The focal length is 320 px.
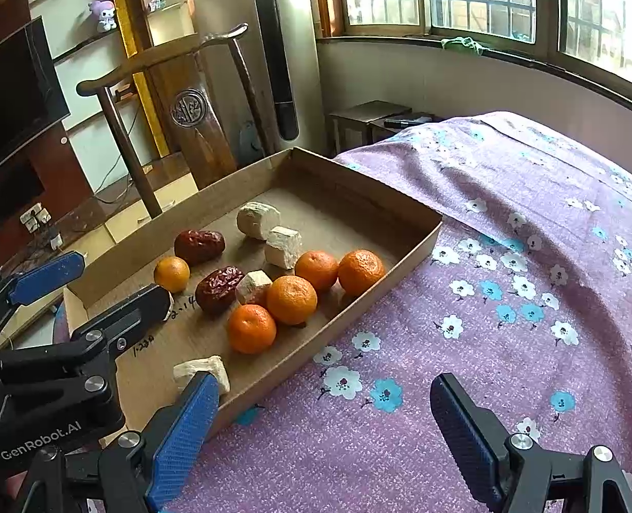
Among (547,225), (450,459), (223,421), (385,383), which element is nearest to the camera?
(450,459)

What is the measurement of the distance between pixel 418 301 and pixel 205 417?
187mm

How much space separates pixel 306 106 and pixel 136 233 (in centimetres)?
175.9

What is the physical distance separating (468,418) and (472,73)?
58.35 inches

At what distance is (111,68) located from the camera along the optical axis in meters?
1.318

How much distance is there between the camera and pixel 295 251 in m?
0.267

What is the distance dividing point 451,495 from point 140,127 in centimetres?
214.4

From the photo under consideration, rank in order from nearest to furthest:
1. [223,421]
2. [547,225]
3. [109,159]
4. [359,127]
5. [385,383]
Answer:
[223,421] → [385,383] → [547,225] → [359,127] → [109,159]

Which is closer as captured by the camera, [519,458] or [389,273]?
[519,458]

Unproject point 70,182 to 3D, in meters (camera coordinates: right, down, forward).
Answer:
(-1.503, -0.502, 1.475)

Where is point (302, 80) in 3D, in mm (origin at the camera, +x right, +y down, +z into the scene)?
(-87, -1051, 1672)

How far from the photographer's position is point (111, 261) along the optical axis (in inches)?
10.57

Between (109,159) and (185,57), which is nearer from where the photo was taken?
(185,57)

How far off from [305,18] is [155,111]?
103.2 cm

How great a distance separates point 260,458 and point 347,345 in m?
0.098

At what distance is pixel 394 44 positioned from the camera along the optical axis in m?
1.332

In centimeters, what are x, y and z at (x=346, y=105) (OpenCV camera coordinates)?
(18.9, -96.8, 184.4)

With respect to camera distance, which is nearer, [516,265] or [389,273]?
[389,273]

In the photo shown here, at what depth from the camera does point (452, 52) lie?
1114mm

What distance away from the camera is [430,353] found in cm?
20.3

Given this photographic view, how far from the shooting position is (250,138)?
2024 mm

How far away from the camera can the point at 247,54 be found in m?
1.618

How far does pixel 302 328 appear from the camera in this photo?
228mm
